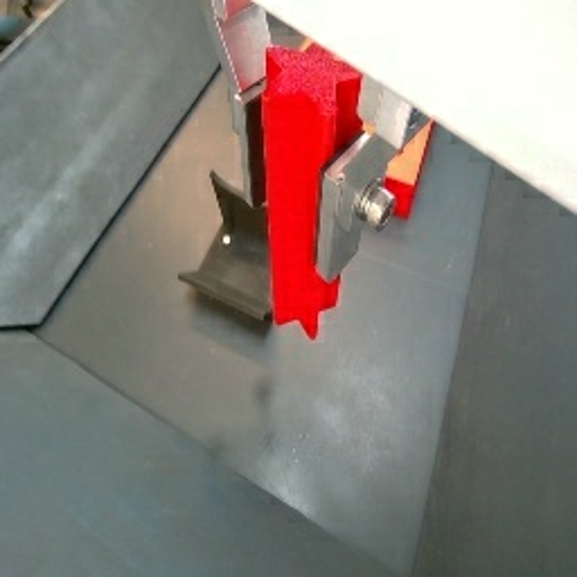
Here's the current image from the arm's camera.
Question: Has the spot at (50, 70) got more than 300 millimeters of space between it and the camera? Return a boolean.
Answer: True

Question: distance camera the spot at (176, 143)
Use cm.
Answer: I'd say 59.5 centimeters.

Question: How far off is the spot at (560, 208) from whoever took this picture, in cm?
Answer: 36.4 centimeters or so.

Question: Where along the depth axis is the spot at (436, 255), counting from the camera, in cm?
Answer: Depth: 44.3 centimeters.

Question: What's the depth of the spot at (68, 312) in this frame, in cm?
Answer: It's about 47.8 centimeters away.

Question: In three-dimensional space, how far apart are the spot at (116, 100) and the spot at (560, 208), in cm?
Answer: Around 61.0 centimeters, point to point.

